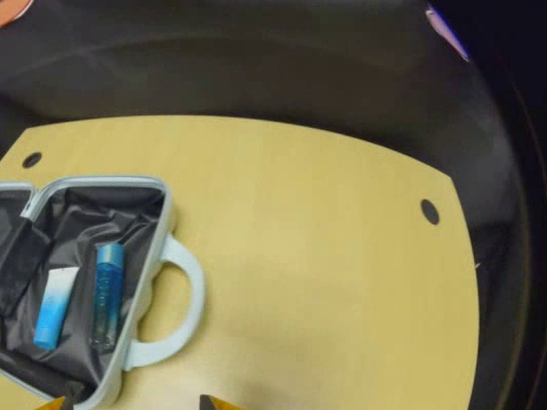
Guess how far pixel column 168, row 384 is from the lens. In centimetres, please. About 30.3 centimetres
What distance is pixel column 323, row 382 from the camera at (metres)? About 0.325 metres
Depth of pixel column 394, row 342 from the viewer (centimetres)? About 35.7 centimetres
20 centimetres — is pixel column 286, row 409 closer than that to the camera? No
